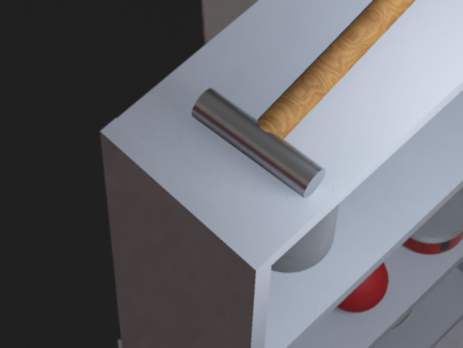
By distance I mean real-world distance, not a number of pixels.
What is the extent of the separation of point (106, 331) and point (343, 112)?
1477mm

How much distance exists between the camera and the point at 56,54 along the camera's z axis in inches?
117.02

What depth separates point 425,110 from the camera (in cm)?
130.0

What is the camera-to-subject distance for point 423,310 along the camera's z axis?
1941mm

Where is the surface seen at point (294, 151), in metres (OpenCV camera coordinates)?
(0.047, -0.017, 1.251)

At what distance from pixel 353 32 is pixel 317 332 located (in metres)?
0.468

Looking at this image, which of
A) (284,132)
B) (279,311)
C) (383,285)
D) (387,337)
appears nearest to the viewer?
(284,132)

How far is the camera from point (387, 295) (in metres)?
1.708

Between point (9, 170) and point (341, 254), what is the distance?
1.455 meters

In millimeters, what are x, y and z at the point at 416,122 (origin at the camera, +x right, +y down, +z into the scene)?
(143, -40, 1294)

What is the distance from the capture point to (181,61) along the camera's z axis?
9.744 ft

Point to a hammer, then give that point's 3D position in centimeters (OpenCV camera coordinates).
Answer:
[296, 102], at (5.0, -5.4, 127.2)

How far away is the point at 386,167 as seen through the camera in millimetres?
1528

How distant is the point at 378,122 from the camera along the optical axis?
4.244 ft

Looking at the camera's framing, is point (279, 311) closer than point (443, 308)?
Yes

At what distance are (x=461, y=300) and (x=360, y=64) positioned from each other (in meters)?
0.691

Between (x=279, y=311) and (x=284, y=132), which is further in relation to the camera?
(x=279, y=311)

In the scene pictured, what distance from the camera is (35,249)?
2784mm
